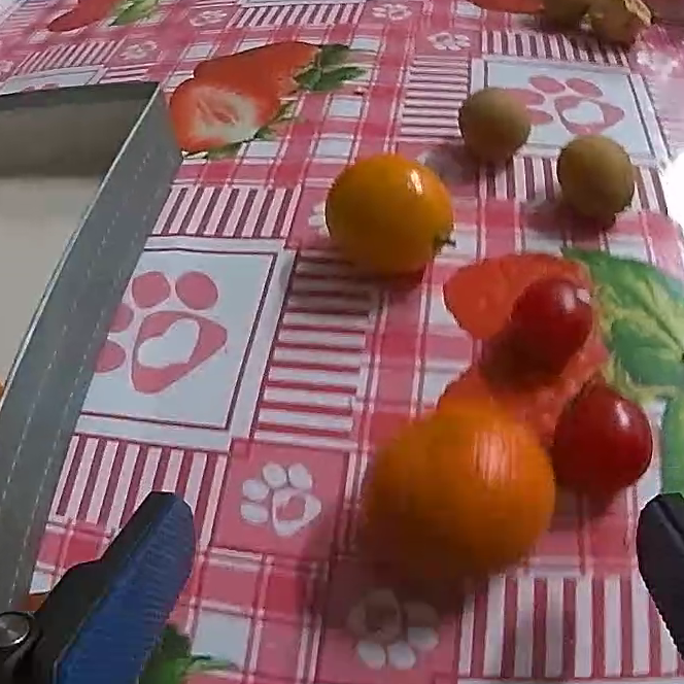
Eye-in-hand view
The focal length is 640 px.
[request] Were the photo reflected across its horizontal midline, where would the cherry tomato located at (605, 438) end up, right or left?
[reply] right
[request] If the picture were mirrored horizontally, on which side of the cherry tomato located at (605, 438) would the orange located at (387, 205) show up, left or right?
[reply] right
